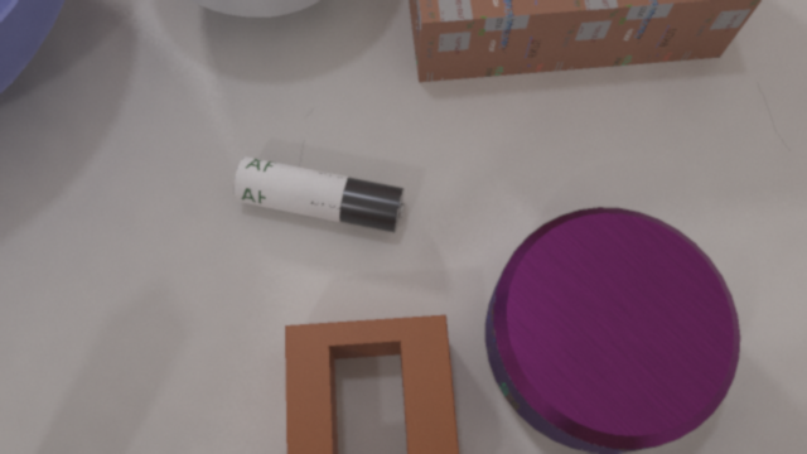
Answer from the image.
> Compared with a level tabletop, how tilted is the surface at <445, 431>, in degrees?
0
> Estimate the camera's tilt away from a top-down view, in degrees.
20
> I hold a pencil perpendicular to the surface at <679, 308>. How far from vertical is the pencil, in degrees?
0
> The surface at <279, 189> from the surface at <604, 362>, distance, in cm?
13.5
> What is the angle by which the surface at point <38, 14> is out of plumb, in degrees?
12
